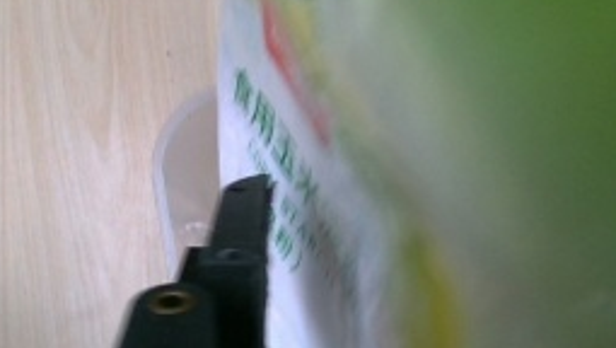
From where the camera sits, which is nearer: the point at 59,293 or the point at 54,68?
the point at 59,293

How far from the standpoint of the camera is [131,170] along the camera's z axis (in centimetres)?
26.2

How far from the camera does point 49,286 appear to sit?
0.246 m

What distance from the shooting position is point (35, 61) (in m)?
0.285

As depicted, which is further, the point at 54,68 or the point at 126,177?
the point at 54,68

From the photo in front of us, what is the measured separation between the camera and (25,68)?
284 millimetres

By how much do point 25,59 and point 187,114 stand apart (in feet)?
0.577

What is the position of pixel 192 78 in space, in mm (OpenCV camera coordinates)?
(-62, -50, 275)

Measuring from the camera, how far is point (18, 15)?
11.64 inches

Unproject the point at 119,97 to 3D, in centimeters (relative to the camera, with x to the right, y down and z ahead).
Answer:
(-10.1, -4.1, 27.5)

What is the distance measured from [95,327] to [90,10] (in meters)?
0.176

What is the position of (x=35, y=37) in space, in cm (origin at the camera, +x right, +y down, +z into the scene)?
(-15.7, -7.8, 29.0)

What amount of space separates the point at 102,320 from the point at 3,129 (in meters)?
0.121

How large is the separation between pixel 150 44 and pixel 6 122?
90 millimetres

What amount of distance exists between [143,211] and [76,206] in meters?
0.036

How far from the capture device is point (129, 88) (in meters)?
0.276

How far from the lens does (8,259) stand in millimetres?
252

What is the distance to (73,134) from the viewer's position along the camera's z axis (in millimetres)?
270

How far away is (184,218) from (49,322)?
0.416 feet

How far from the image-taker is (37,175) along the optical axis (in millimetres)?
265
